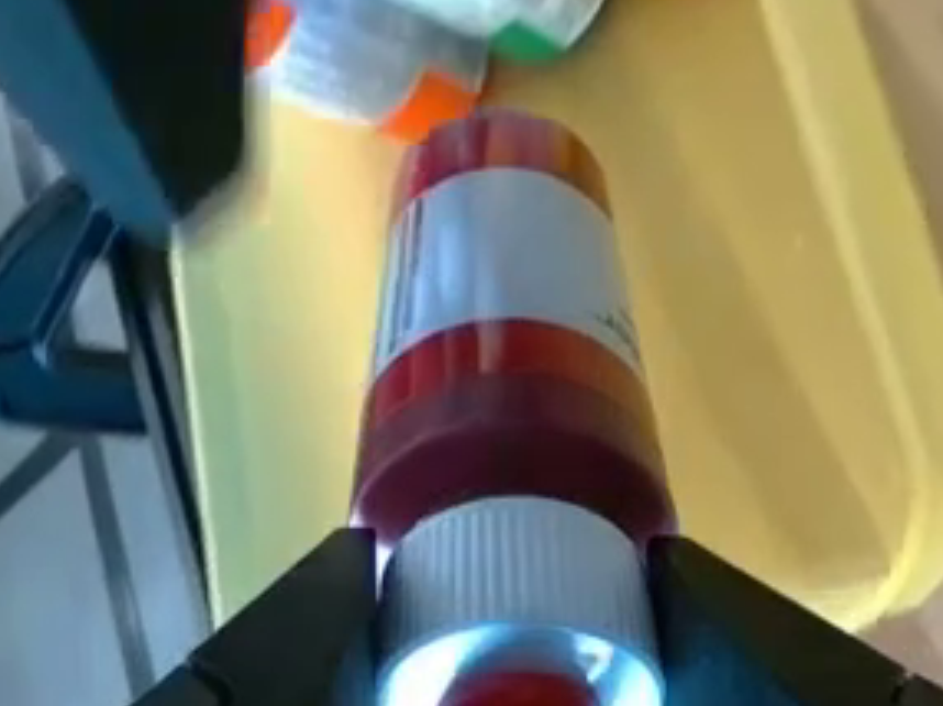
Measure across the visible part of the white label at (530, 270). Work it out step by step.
Physical size ≈ 3.0 cm
Opposite edges: (387, 270), (618, 270)
Size in pixels = 618 − 387 = 231 px
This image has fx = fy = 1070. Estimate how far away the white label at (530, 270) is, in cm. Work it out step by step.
Depth = focal length × physical size ÷ size in pixels = 1070 × 3.0 ÷ 231 = 13.9 cm
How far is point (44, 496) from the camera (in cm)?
203.5
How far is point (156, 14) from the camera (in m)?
0.081
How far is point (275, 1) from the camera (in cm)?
19.8
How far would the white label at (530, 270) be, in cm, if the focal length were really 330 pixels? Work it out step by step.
Depth = focal length × physical size ÷ size in pixels = 330 × 3.0 ÷ 231 = 4.3 cm
